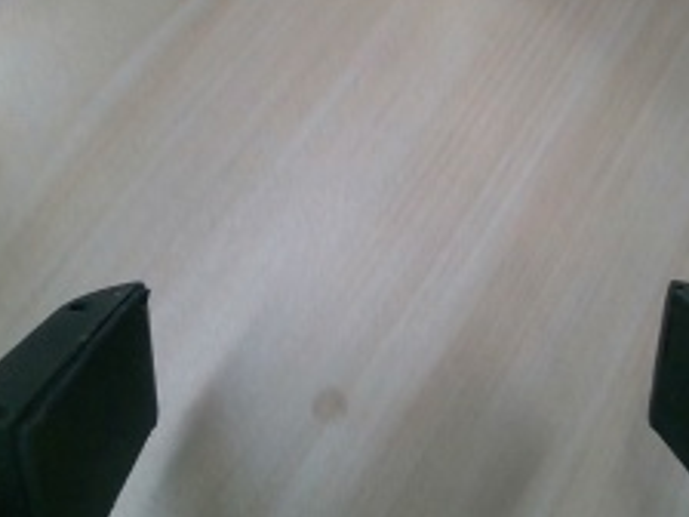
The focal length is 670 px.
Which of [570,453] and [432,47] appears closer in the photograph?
[570,453]

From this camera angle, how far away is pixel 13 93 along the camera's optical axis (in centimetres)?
14.6

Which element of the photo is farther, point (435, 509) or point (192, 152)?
point (192, 152)

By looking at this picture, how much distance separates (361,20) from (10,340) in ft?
0.340

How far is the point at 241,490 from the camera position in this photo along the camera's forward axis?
11.5 centimetres

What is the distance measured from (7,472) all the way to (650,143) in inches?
5.51

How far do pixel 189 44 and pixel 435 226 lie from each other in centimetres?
7.0

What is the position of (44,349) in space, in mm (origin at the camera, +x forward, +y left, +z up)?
(76, 34, -10)

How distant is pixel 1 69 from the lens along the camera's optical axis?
148 millimetres

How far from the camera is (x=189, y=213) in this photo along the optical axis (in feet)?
0.447

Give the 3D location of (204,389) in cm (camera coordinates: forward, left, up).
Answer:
(12.2, 2.6, -2.4)

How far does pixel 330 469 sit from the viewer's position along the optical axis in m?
0.118

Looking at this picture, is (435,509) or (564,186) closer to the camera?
(435,509)

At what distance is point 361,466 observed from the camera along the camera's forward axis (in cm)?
11.8

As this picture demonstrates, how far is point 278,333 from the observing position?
0.127 m

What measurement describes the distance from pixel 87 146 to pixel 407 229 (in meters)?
0.070

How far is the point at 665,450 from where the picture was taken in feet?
0.400

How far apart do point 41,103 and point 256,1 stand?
0.054m

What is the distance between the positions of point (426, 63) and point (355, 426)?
0.275ft

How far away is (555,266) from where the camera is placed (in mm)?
135

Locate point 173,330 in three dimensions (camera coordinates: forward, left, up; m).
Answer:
(0.126, 0.032, -0.014)
